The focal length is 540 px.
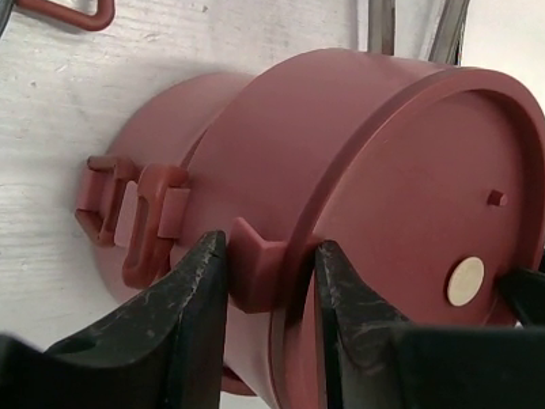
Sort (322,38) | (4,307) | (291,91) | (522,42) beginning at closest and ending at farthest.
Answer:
(291,91) < (4,307) < (322,38) < (522,42)

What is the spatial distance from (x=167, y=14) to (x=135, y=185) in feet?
0.326

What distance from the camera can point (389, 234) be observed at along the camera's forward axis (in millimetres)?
174

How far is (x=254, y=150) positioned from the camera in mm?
161

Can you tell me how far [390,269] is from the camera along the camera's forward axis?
0.181m

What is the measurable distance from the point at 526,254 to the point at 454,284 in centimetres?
4.9

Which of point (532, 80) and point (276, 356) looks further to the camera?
point (532, 80)

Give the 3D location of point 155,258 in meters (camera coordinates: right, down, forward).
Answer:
(-0.037, 0.017, 0.173)

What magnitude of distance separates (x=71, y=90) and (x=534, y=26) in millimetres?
376

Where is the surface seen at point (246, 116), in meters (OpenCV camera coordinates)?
(-0.008, -0.029, 0.172)

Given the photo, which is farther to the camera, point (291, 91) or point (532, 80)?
point (532, 80)

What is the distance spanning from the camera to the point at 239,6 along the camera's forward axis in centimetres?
27.1

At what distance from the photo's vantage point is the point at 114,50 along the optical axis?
23.7cm

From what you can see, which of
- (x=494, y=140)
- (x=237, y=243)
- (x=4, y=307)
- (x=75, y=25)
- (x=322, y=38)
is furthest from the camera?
(x=322, y=38)

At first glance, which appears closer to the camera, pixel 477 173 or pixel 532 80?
pixel 477 173

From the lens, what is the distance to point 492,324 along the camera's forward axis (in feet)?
0.764

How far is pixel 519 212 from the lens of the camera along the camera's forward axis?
0.222m

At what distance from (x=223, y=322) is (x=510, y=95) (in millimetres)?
123

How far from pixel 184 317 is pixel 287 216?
5.7cm

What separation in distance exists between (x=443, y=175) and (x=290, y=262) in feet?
0.246

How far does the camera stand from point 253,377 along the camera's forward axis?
15.9 centimetres

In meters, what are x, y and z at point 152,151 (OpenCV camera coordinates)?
(-0.047, -0.021, 0.213)

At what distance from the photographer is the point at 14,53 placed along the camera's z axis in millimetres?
213
